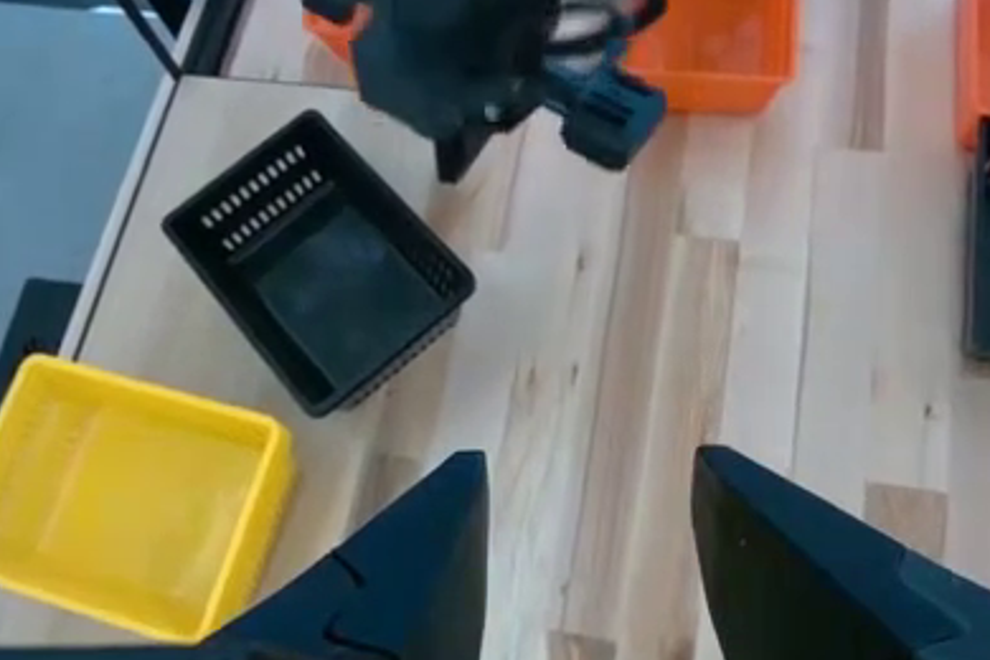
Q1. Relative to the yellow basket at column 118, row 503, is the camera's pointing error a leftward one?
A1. no

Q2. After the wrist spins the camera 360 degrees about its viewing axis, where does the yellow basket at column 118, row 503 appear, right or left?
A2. left

